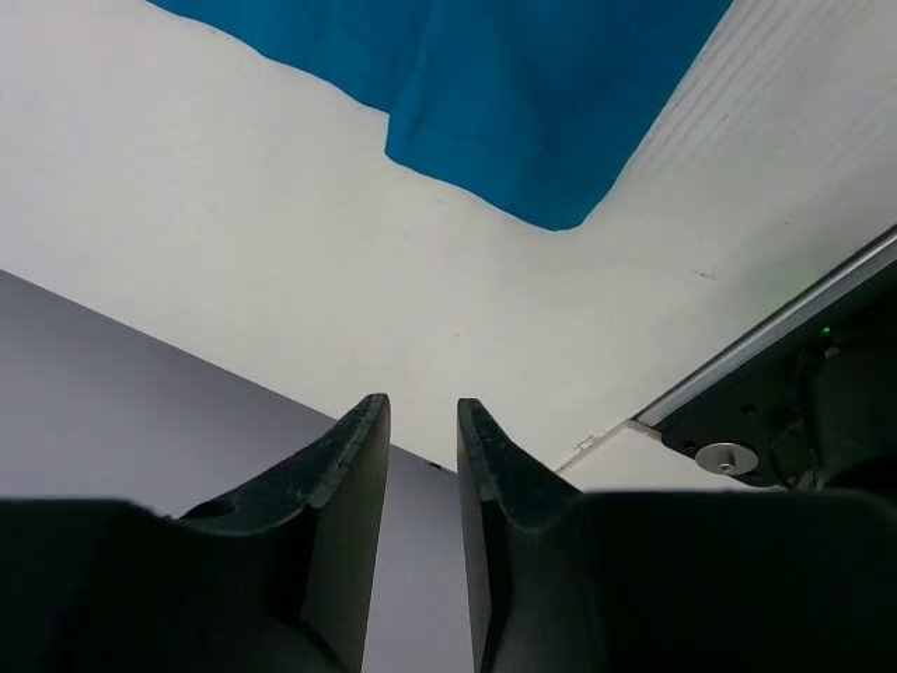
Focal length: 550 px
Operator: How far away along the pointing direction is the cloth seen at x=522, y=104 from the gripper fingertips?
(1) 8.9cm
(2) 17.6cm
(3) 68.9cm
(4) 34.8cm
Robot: (1) 8.9cm
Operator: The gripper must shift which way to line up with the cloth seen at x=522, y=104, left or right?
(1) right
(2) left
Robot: (1) right
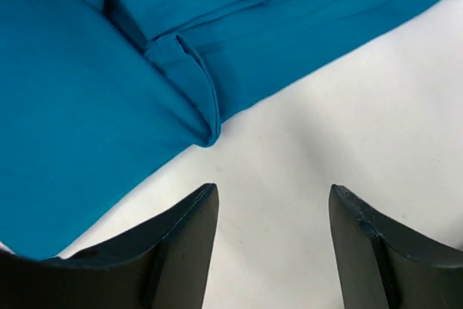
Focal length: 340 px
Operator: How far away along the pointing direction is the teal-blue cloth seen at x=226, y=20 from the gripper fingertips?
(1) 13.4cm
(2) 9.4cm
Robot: (1) 13.4cm
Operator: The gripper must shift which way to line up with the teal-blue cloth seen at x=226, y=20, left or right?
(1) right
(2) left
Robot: (2) left
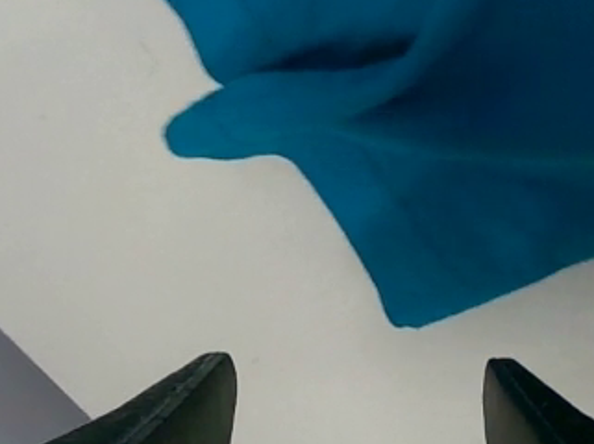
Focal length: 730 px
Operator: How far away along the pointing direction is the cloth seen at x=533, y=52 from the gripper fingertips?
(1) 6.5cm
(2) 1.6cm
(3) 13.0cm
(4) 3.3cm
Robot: (4) 3.3cm
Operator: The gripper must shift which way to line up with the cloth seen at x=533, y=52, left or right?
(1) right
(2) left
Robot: (1) right
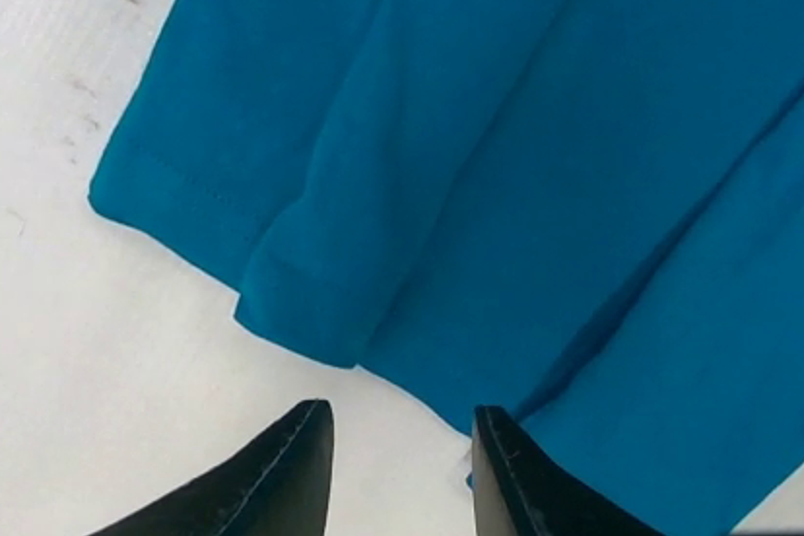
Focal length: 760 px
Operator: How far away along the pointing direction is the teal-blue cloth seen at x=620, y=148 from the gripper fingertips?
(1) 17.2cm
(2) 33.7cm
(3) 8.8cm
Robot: (3) 8.8cm
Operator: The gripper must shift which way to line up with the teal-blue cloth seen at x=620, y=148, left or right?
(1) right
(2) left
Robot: (1) right
